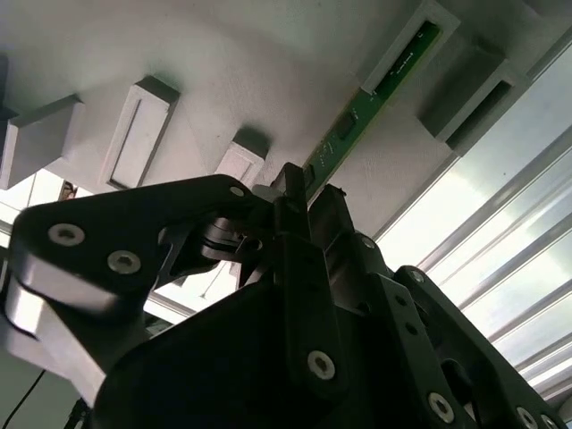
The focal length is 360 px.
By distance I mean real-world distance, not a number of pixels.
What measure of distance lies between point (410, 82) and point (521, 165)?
7.5 centimetres

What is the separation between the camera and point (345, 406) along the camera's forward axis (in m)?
0.07

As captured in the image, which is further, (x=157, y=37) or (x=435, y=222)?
(x=435, y=222)

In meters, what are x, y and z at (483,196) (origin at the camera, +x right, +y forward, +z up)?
(0.104, 0.184, 0.008)

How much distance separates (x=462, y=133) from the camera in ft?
0.46

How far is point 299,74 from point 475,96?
7.0 cm

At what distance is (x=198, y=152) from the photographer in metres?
0.17

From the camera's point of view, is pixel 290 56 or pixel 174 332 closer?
pixel 174 332

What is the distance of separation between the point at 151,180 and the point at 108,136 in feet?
0.10

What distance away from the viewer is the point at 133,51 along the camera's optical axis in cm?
15.1

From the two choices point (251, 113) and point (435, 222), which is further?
point (435, 222)

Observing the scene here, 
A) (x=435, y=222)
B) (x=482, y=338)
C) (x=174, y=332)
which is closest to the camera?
(x=174, y=332)

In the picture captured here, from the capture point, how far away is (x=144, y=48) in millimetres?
150

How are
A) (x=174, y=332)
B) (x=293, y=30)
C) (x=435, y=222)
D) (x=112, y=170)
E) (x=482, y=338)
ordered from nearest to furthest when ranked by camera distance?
(x=174, y=332), (x=482, y=338), (x=293, y=30), (x=112, y=170), (x=435, y=222)

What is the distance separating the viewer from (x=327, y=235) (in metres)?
0.13

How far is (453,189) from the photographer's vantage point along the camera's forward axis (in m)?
0.18

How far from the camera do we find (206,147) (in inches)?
6.78

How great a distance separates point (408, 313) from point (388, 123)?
0.10 metres

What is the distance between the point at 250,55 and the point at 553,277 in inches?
8.31

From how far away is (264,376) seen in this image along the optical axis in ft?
0.22

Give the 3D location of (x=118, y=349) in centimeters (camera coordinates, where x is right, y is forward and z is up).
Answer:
(-3.1, 6.5, -2.5)

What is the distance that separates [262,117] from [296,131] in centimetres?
1.7

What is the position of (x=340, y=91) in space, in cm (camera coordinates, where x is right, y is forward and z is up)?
(2.4, 15.5, 5.3)
